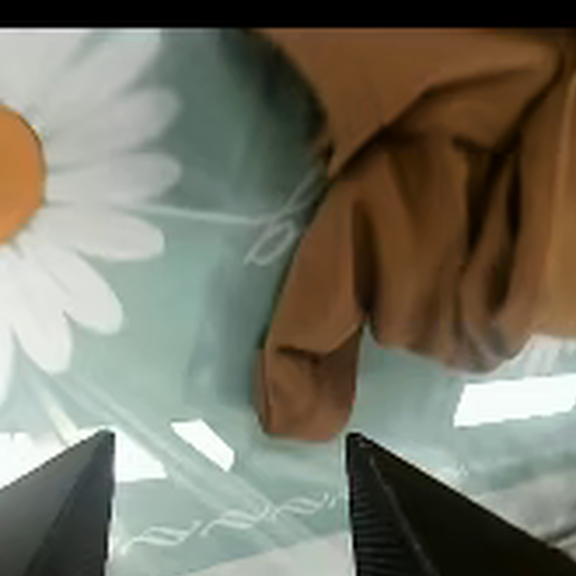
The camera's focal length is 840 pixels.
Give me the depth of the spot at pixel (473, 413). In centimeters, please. It's roughly 39.9 cm from the lens.
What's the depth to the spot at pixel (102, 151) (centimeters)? Approximately 21.6 cm.
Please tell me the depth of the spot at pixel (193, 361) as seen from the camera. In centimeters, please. The depth is 25.9 cm.
